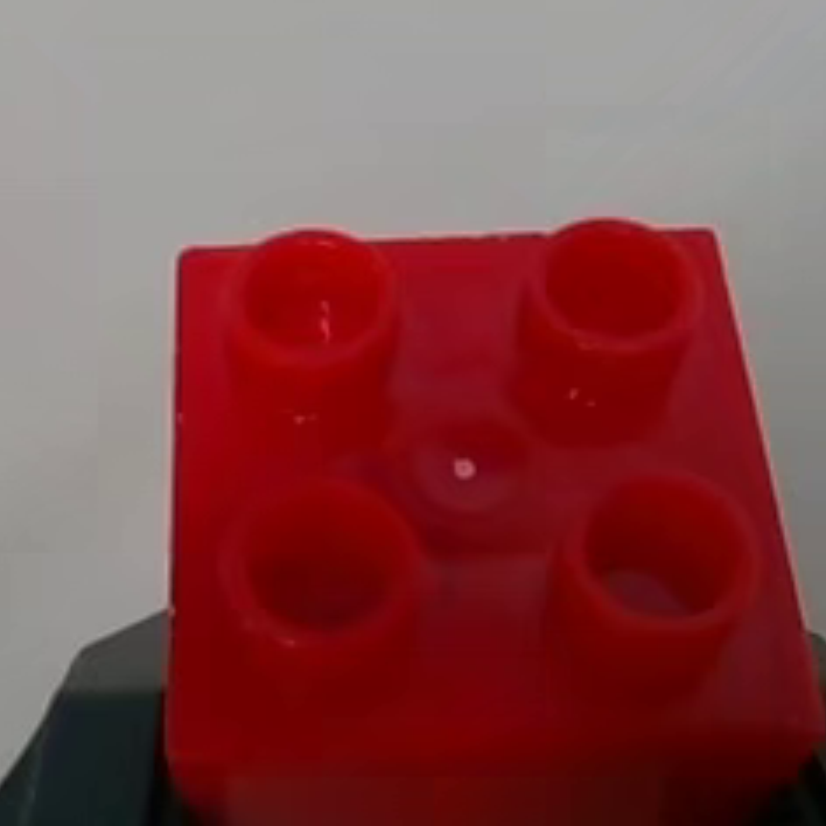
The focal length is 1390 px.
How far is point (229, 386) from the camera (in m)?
0.076
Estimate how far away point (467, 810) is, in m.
0.072
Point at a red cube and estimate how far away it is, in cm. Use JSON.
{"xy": [488, 673], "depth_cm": 6.7}
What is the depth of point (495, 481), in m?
0.073
